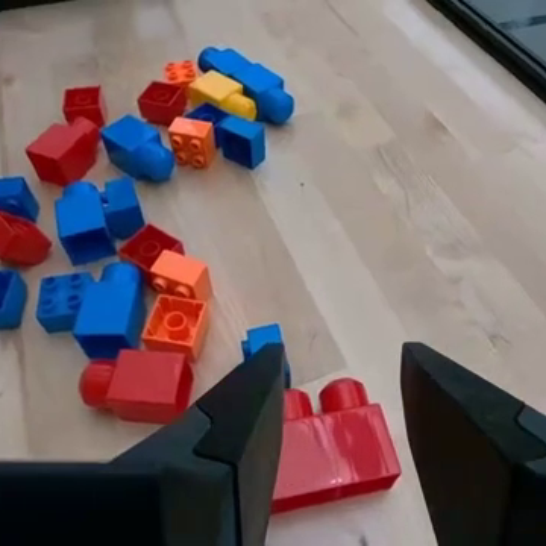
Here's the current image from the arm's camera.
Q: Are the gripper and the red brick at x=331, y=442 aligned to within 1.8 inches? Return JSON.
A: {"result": false}
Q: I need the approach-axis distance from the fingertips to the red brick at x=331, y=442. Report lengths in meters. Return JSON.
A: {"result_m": 0.11}
